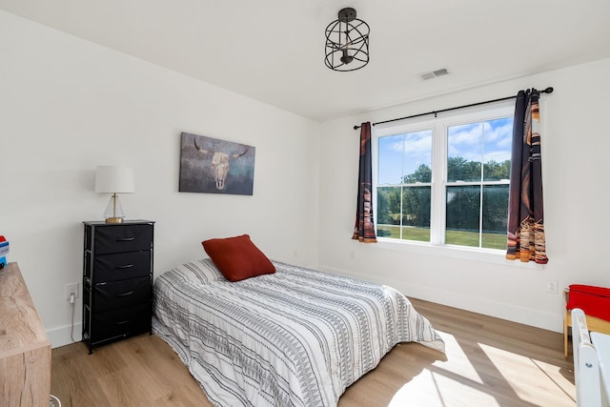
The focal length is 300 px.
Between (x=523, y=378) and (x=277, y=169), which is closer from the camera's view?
(x=523, y=378)

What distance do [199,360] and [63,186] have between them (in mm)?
1740

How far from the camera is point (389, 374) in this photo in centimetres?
207

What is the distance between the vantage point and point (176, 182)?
3.05m

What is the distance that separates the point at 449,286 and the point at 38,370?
12.0 ft

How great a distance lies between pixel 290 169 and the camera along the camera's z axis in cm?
434

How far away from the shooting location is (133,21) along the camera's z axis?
2199 millimetres

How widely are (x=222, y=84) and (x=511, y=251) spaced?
138 inches

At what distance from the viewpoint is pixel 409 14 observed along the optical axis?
2049 mm

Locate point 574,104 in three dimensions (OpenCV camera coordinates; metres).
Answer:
(2.49, -0.92, 2.74)

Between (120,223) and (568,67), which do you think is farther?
(568,67)

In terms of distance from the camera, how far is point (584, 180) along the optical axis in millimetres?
2688

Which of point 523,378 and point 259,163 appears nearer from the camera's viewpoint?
point 523,378

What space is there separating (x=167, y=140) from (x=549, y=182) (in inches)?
148

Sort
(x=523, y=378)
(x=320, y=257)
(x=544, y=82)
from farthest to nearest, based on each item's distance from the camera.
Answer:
(x=320, y=257), (x=544, y=82), (x=523, y=378)

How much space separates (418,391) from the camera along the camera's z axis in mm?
1893

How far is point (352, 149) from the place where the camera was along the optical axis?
4.35 m

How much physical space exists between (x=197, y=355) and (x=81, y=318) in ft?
3.86

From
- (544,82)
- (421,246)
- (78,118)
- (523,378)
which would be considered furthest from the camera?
(421,246)

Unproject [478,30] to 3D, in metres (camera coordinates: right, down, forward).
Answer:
(1.30, -1.29, 2.22)

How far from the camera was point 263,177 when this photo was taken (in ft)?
13.0

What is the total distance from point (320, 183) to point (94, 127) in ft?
10.0

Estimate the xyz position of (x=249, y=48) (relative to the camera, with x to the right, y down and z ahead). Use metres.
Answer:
(-0.48, -1.33, 2.54)
